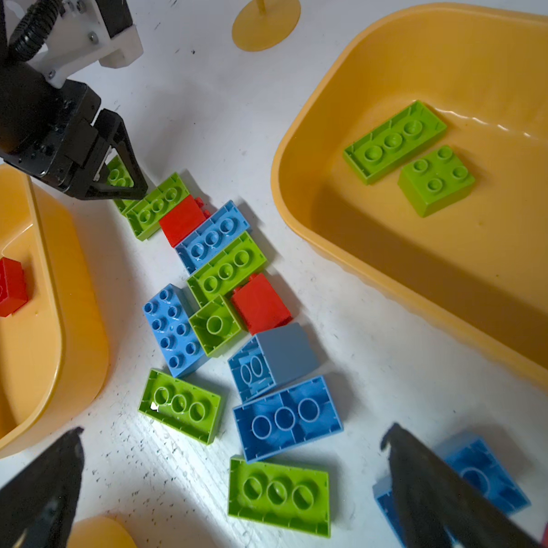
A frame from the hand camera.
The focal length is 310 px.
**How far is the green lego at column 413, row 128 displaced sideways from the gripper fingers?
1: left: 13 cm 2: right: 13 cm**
2

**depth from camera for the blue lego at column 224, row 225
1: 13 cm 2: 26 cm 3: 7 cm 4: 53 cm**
2

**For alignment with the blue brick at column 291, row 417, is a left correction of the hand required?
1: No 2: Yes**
1

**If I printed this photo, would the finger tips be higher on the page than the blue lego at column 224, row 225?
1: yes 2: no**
2

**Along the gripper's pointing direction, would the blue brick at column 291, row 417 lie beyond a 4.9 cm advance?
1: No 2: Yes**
2

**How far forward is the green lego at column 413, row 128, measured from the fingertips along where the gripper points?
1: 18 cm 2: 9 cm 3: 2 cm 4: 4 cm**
1

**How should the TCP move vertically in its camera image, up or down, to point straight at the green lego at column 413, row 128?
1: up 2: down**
1

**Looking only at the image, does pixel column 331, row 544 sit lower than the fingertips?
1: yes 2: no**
1

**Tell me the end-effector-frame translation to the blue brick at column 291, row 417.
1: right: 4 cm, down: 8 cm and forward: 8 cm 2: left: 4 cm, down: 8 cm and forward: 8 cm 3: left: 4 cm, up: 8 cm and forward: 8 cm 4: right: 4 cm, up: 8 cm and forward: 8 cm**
1

